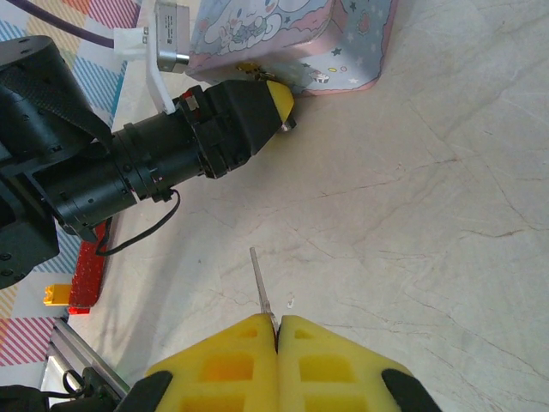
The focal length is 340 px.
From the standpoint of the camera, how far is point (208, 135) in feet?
0.790

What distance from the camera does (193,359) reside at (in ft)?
0.225

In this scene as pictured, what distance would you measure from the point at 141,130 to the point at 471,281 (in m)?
0.234

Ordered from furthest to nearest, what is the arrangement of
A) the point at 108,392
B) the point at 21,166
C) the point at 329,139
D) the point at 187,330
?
1. the point at 108,392
2. the point at 187,330
3. the point at 329,139
4. the point at 21,166

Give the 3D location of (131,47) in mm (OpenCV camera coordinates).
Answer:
(-111, -128, 268)

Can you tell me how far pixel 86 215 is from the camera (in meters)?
0.234

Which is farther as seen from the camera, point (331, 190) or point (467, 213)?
point (331, 190)

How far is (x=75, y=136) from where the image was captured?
0.205 meters

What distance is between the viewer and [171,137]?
245mm

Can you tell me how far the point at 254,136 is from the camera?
0.848 ft

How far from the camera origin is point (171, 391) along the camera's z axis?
58mm

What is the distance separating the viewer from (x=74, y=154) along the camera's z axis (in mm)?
207

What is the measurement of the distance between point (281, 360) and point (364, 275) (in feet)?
0.592

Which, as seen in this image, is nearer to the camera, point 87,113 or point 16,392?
point 87,113

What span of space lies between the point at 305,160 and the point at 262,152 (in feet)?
0.194

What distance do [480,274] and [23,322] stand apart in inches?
29.83

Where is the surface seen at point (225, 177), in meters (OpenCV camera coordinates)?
(-0.050, -0.033, 0.370)
